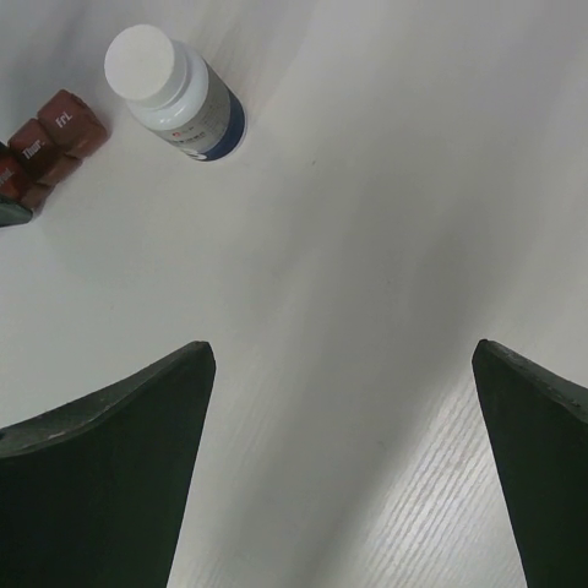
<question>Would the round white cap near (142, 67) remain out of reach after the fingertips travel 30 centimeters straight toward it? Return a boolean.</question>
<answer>false</answer>
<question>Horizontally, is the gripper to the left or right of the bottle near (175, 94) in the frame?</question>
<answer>right</answer>
